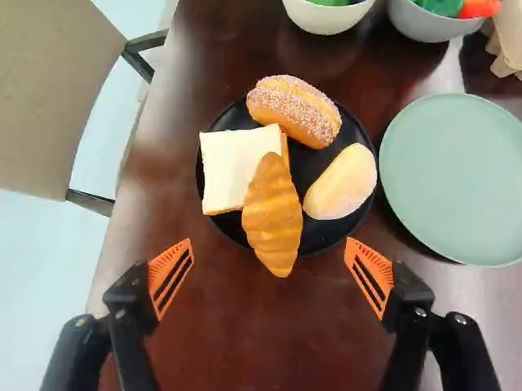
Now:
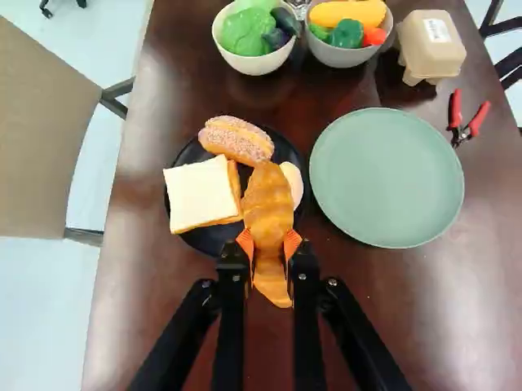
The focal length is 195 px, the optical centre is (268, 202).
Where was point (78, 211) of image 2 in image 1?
[83, 177]
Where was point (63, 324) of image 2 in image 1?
[56, 292]
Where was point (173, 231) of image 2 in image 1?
[205, 211]
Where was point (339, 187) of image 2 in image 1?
[412, 184]
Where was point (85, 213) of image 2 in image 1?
[90, 180]
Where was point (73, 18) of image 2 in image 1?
out of view
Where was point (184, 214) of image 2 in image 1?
[222, 192]
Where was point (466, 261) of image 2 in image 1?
out of view
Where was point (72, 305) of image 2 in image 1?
[67, 273]
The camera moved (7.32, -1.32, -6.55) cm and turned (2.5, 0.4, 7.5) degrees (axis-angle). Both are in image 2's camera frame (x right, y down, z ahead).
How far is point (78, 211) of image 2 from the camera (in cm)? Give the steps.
Same point in image 1: (83, 177)
Lens distortion: small
Corrected for the turn = (83, 177) rotated by (-2.5, -0.4, -7.5) degrees = (80, 210)
Shift in x = 80 − 78 = 2 px, too small to triangulate
Depth ≈ 118.6 cm
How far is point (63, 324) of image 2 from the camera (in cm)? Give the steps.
Same point in image 1: (56, 292)
Lens distortion: too large to triangulate
Depth ≈ 103.9 cm
